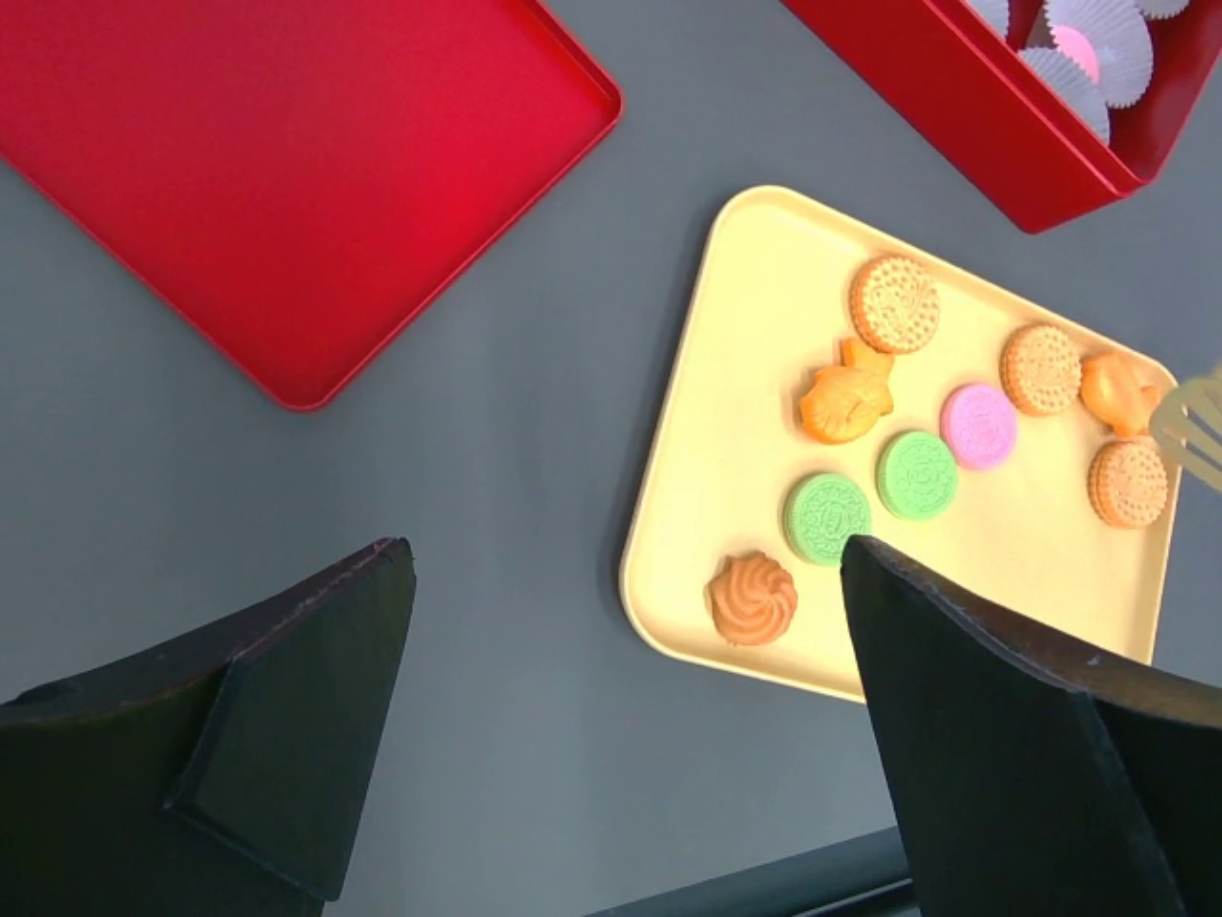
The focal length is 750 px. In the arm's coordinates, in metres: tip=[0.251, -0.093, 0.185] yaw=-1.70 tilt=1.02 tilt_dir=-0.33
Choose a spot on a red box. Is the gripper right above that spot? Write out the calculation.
Red box: at (961, 85)
Going straight down, the gripper lands at: (498, 551)
Offset right in the picture ≈ 0.204 m
Offset up in the picture ≈ 0.219 m
Picture right, in the arm's axes = (cos(yaw), sin(yaw)) = (cos(-1.70), sin(-1.70)) = (-0.129, -0.992)
Picture up, in the arm's axes = (-sin(yaw), cos(yaw)) = (0.992, -0.129)
Move = offset right × picture right + offset up × picture up = 0.204 × (-0.129, -0.992) + 0.219 × (0.992, -0.129) = (0.191, -0.231) m
Goal = tip + move = (0.251, -0.093) + (0.191, -0.231) = (0.442, -0.324) m
Length of the move = √(0.191² + (-0.231)²) = 0.300 m
Lined up (within 0.02 m)? 0.300 ≥ 0.02, so no
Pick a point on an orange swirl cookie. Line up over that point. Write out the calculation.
Orange swirl cookie: at (753, 593)
Going straight down, the gripper lands at: (498, 551)
Offset right in the picture ≈ 0.110 m
Offset up in the picture ≈ -0.018 m
Picture right, in the arm's axes = (cos(yaw), sin(yaw)) = (cos(-1.70), sin(-1.70)) = (-0.129, -0.992)
Picture up, in the arm's axes = (-sin(yaw), cos(yaw)) = (0.992, -0.129)
Move = offset right × picture right + offset up × picture up = 0.110 × (-0.129, -0.992) + (-0.018) × (0.992, -0.129) = (-0.032, -0.107) m
Goal = tip + move = (0.251, -0.093) + (-0.032, -0.107) = (0.219, -0.200) m
Length of the move = √((-0.032)² + (-0.107)²) = 0.112 m
Lined up already (within 0.02 m)? 0.112 ≥ 0.02, so no
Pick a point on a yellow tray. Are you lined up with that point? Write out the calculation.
Yellow tray: at (1020, 535)
Going straight down, the gripper lands at: (498, 551)
Offset right in the picture ≈ 0.274 m
Offset up in the picture ≈ 0.008 m
Picture right, in the arm's axes = (cos(yaw), sin(yaw)) = (cos(-1.70), sin(-1.70)) = (-0.129, -0.992)
Picture up, in the arm's axes = (-sin(yaw), cos(yaw)) = (0.992, -0.129)
Move = offset right × picture right + offset up × picture up = 0.274 × (-0.129, -0.992) + 0.008 × (0.992, -0.129) = (-0.027, -0.273) m
Goal = tip + move = (0.251, -0.093) + (-0.027, -0.273) = (0.224, -0.366) m
Length of the move = √((-0.027)² + (-0.273)²) = 0.274 m
Lined up (within 0.02 m)? 0.274 ≥ 0.02, so no
